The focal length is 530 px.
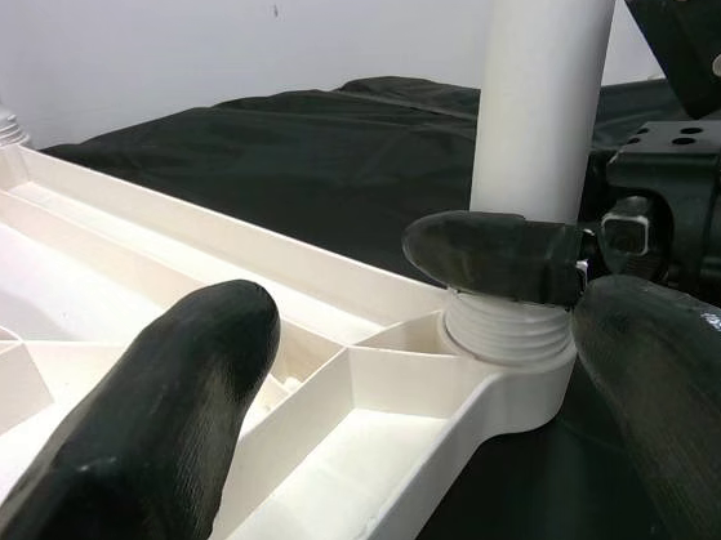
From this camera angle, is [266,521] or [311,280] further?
[311,280]

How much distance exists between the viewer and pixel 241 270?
277 millimetres

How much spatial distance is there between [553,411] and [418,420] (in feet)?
0.16

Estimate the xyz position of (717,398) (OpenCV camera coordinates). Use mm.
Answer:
(44, 16, 63)

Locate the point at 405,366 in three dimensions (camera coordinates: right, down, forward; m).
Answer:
(0.016, 0.034, 0.185)

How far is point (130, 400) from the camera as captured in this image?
61 millimetres

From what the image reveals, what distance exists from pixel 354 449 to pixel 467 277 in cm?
7.1

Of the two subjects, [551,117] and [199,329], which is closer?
[199,329]

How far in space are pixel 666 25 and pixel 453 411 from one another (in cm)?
13.2

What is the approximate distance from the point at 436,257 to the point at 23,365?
0.496ft

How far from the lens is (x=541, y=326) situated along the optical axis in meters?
0.17

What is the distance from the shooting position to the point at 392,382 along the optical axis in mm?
188

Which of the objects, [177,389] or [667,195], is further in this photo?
[667,195]

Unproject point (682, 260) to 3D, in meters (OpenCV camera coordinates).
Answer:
(0.084, -0.002, 0.132)

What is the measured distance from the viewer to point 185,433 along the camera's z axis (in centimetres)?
6.3

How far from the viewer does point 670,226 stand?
134 millimetres

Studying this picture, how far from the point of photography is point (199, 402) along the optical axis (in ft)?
0.22

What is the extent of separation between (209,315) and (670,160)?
0.12 metres

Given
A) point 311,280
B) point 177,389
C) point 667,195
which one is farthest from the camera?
point 311,280

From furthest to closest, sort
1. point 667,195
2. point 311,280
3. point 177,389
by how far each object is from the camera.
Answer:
point 311,280
point 667,195
point 177,389

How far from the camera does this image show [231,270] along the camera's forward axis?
27.8cm

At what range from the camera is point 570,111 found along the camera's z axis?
0.470 ft

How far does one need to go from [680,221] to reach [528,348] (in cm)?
6.1
